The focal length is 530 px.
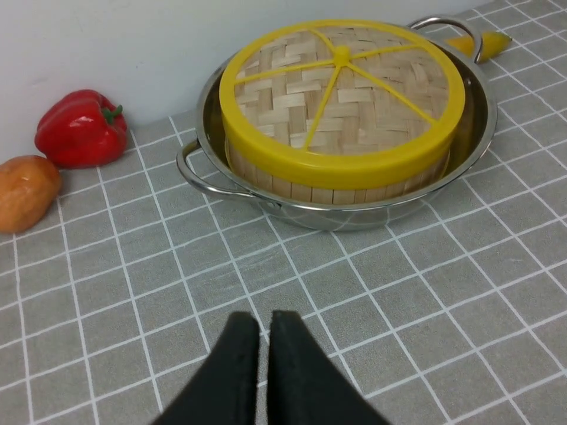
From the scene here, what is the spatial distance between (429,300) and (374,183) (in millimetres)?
106

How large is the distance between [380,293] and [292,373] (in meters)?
0.373

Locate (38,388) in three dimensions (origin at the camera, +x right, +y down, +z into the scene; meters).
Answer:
(-0.191, 0.138, 0.407)

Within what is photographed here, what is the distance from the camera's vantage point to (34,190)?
0.498 meters

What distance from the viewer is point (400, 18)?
2.311 feet

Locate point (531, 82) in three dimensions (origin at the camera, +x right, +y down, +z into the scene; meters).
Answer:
(0.279, -0.147, 0.625)

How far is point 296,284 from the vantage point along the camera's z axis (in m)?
0.460

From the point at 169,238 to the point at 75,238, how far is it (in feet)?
0.306

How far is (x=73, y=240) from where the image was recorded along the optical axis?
1.664 feet

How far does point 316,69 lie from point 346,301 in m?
0.205

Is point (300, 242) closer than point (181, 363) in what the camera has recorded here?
No

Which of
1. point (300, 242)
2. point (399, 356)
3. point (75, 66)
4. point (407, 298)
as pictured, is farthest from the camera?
point (75, 66)

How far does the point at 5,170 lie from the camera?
49.7 cm

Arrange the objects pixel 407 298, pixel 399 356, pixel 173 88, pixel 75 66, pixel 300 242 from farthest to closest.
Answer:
pixel 173 88
pixel 75 66
pixel 300 242
pixel 407 298
pixel 399 356

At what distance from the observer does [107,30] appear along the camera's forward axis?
1.764 feet

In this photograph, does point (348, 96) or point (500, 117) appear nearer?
point (348, 96)

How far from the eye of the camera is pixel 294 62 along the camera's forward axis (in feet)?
1.615

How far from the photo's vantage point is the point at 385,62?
1.610 ft

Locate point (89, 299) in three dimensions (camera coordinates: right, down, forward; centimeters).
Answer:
(-17.1, 7.7, 46.0)

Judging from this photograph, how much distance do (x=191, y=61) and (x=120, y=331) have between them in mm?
321

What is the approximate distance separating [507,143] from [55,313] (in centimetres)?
46.5

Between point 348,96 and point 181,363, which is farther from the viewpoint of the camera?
point 348,96

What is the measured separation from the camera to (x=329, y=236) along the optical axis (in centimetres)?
49.2
